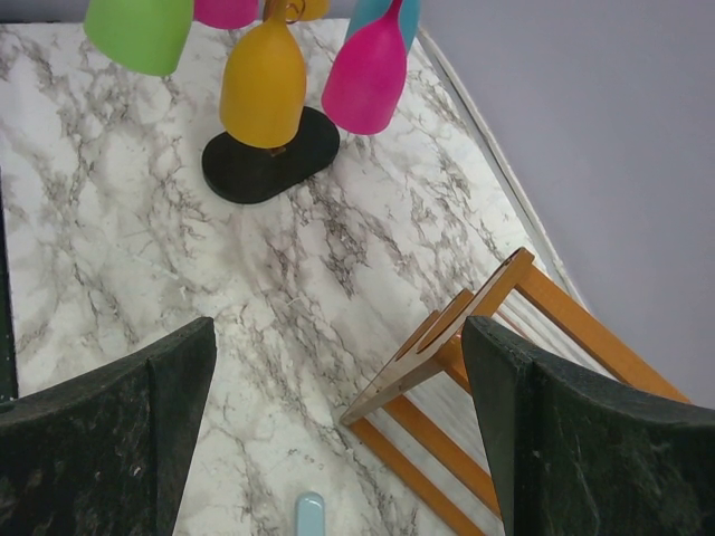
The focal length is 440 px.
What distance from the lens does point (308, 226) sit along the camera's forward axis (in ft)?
2.034

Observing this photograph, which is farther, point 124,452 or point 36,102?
point 36,102

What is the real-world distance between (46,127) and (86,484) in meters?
0.674

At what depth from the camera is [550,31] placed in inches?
25.44

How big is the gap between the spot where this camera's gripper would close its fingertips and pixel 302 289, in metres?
0.431

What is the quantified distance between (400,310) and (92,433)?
0.530 m

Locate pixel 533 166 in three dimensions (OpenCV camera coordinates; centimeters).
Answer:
(29.0, -17.2, 73.1)

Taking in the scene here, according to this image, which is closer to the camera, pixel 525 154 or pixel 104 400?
pixel 104 400

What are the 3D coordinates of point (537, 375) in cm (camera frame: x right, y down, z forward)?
(3.8, 2.3, 9.4)

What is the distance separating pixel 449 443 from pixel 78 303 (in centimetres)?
43.3

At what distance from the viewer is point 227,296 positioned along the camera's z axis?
547 mm

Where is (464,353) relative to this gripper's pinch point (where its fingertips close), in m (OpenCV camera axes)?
(0.042, 0.010, 0.000)

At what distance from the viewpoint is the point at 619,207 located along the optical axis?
607 millimetres

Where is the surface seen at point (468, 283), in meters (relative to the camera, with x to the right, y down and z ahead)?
(0.159, 0.019, 0.644)

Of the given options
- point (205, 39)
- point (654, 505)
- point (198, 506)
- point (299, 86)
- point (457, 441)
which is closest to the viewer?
point (654, 505)

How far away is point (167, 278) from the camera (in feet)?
1.766

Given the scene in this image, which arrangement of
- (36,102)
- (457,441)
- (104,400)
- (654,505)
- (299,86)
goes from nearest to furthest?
(654,505)
(104,400)
(457,441)
(299,86)
(36,102)

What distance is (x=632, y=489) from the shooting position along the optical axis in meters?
0.063

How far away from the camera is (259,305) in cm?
55.2

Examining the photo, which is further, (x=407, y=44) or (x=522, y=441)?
(x=407, y=44)

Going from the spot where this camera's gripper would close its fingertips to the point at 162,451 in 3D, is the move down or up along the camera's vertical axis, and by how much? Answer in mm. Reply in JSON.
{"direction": "down", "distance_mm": 26}

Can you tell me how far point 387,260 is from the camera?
62.7 centimetres

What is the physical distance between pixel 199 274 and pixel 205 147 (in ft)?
0.617

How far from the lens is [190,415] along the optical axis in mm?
123

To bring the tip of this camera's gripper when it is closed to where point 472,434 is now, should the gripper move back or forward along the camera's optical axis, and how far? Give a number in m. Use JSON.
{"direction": "forward", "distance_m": 0.232}

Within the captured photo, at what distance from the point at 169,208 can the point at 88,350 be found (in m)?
0.202

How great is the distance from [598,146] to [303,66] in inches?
17.41
